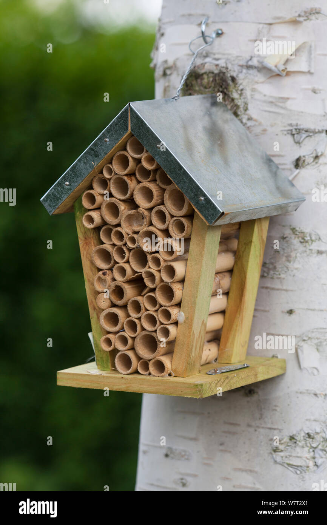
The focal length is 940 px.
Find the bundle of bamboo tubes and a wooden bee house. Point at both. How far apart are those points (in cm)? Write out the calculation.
Bundle of bamboo tubes: at (147, 262), depth ≈ 63.6 cm
Wooden bee house: at (171, 246), depth ≈ 61.9 cm
Difference across the image ≈ 2.0 cm
Depth difference = 63.6 - 61.9 = 1.7 cm
Distance = √(difference across the image² + depth difference²) = √(2.0² + 1.7²) = 2.6 cm
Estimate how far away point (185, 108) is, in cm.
65.7
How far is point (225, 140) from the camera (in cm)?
66.3
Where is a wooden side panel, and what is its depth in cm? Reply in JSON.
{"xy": [91, 292], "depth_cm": 65.7}
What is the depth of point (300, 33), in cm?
69.4
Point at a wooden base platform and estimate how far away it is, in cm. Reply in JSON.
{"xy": [173, 383], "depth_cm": 60.9}
